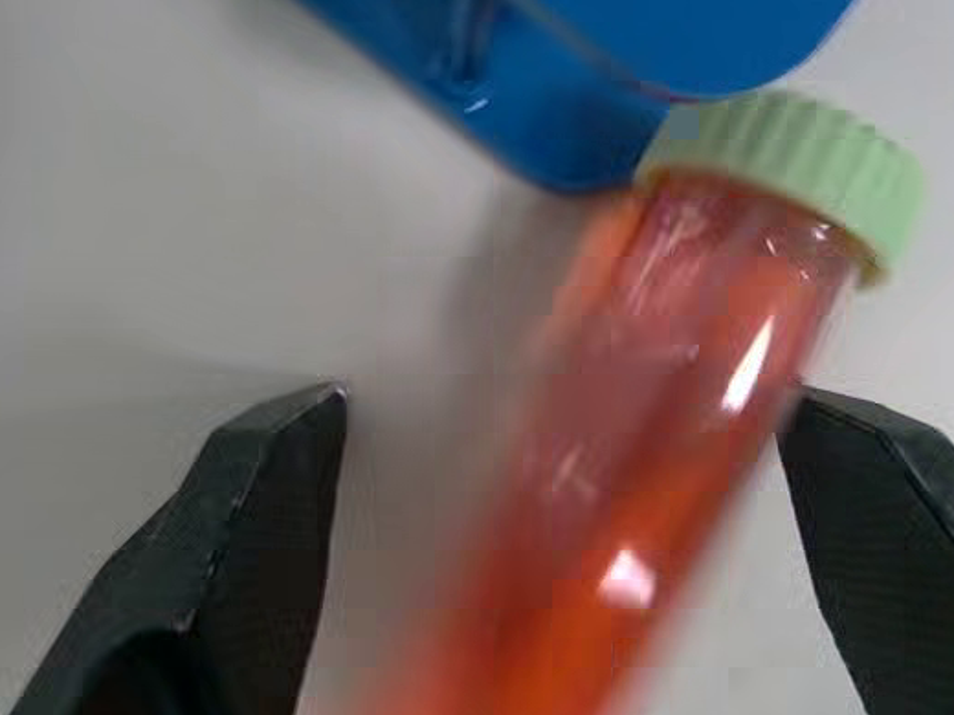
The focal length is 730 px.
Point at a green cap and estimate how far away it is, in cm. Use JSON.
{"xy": [780, 142], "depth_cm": 8.5}
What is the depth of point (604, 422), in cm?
9.5
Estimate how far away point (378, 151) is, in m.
0.105
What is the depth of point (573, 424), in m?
0.098
